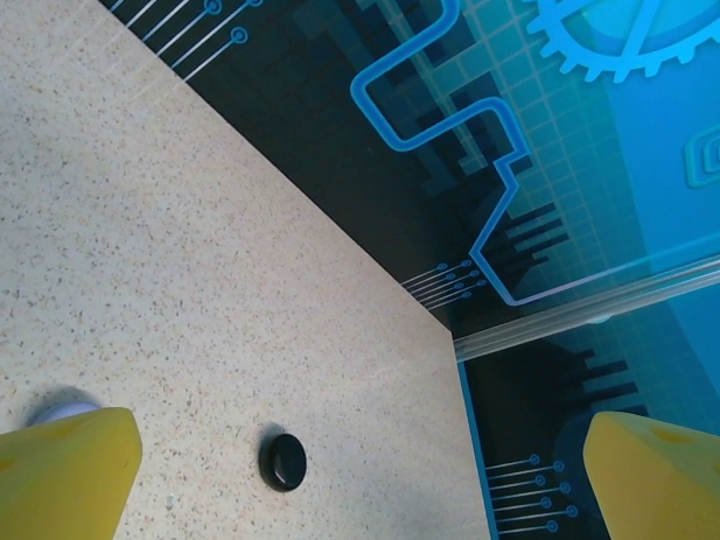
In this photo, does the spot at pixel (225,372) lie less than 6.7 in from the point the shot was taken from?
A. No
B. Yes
A

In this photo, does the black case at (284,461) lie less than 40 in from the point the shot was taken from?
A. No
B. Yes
B

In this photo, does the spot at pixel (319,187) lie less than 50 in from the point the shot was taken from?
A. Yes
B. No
A

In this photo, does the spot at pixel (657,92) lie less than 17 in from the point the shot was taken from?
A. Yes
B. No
B

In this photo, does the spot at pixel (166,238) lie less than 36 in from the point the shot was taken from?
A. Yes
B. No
A

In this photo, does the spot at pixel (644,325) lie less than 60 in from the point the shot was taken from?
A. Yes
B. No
A

